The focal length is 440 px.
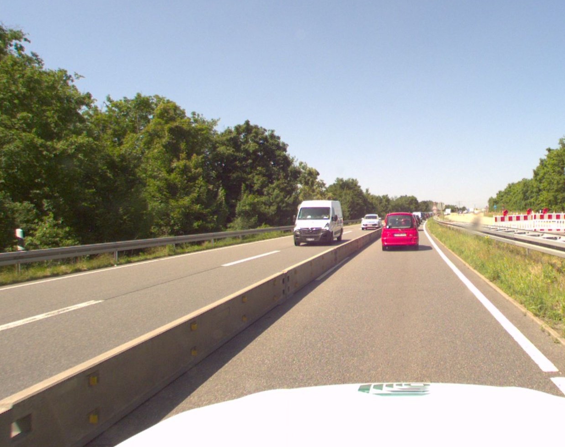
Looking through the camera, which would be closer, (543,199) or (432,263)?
(432,263)

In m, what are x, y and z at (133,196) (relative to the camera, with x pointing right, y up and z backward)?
(-7.56, 1.44, -26.44)

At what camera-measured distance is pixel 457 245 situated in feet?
57.0

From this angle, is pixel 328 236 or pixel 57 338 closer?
pixel 57 338

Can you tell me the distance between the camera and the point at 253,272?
12.9 metres

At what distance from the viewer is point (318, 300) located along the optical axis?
8044 mm

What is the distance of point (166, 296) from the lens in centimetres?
964

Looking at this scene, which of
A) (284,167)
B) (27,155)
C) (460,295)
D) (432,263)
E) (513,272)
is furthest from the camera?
(284,167)

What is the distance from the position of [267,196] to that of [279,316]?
137 ft

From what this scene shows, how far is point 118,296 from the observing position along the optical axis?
9992 mm

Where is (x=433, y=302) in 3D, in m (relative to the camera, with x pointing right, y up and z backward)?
(2.64, -1.37, -7.35)

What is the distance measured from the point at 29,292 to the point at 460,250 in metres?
12.2

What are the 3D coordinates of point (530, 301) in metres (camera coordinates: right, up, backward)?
(3.83, -1.21, -6.23)

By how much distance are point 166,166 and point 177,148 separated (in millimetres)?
1950

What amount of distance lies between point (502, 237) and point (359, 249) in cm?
875

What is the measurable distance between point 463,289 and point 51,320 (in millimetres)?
7052

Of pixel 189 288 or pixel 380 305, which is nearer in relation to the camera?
pixel 380 305

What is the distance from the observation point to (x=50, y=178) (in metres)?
24.1

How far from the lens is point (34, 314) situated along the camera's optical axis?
8.57m

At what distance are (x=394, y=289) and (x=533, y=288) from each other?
2.79m

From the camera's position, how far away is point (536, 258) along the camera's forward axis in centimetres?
925

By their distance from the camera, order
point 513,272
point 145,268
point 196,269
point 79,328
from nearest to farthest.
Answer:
point 79,328 → point 513,272 → point 196,269 → point 145,268

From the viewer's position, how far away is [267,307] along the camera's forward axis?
24.2 feet
